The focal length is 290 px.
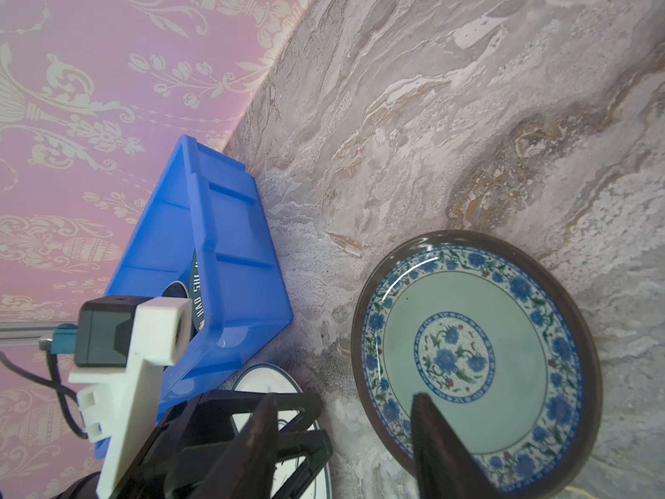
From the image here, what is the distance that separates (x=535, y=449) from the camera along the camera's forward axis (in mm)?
151

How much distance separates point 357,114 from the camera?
290mm

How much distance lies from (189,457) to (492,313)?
0.609ft

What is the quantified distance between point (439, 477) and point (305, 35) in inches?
17.55

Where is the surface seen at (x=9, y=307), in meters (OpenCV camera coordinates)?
(-0.736, 0.125, 0.689)

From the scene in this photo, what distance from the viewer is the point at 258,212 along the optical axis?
37.0 cm

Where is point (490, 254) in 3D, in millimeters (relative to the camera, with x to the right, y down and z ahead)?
(99, 3, 177)

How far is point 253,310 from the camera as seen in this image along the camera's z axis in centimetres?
27.5

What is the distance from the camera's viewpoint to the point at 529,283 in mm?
161

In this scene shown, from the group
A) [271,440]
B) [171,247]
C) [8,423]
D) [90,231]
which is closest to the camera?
[271,440]

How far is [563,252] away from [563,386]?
0.068 metres

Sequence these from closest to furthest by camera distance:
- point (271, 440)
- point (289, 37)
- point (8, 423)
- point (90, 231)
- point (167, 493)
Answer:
point (271, 440), point (167, 493), point (289, 37), point (90, 231), point (8, 423)

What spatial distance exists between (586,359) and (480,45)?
208 millimetres

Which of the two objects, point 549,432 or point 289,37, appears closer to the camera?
point 549,432

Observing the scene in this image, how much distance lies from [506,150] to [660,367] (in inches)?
5.25

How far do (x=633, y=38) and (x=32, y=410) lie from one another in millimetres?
1106

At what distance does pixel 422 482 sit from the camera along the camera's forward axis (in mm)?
68

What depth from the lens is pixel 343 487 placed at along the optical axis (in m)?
0.241

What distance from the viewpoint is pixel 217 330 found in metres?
0.236

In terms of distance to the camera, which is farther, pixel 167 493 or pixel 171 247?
pixel 171 247

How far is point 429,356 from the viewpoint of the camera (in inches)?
8.08

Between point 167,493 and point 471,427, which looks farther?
point 471,427

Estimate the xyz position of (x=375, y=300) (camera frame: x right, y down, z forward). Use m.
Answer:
(0.035, 0.038, 0.231)
